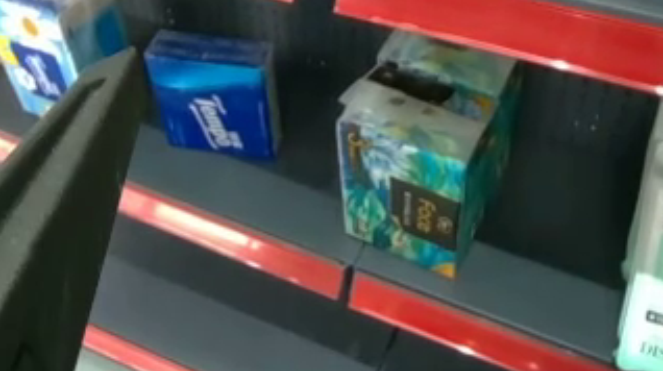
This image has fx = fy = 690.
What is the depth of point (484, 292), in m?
0.669
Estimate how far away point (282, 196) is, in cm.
74.2
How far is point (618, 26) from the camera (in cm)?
39.7
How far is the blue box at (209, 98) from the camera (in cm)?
79.2
